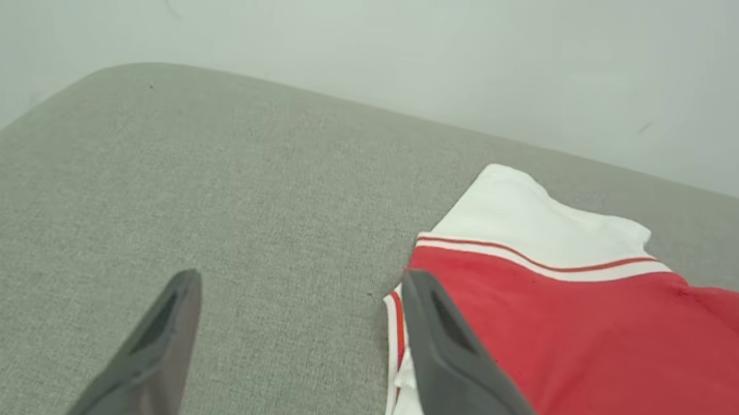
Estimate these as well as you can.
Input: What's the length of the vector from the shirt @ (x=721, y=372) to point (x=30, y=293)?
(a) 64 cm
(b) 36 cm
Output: b
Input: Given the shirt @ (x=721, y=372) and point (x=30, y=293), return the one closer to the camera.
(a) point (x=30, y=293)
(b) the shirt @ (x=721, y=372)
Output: a
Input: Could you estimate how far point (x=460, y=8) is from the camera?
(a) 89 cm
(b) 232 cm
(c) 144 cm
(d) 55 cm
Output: d
